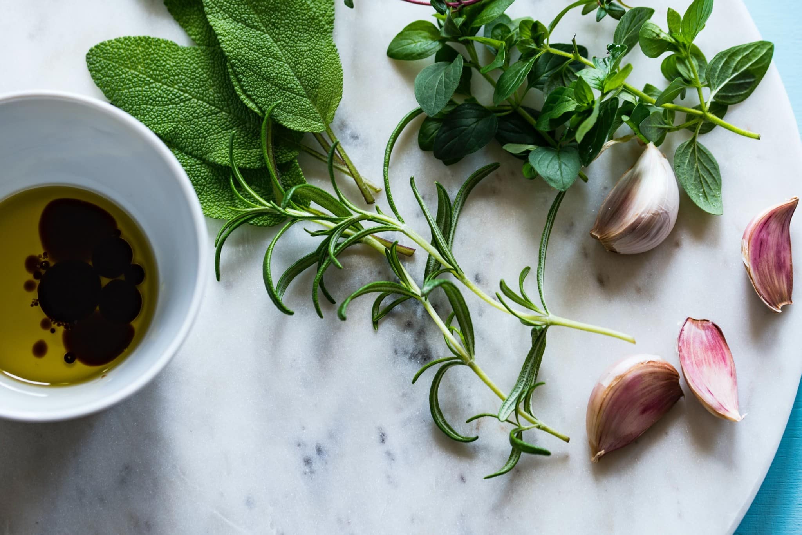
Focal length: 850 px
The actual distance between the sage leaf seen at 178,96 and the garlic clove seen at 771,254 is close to 17.4 centimeters.
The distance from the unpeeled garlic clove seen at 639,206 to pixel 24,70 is 17.9 centimeters.
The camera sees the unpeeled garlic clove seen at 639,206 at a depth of 23.8 centimeters.
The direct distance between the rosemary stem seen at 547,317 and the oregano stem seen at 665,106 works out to 6.8 centimeters.
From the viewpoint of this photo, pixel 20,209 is 23.5 centimeters away.
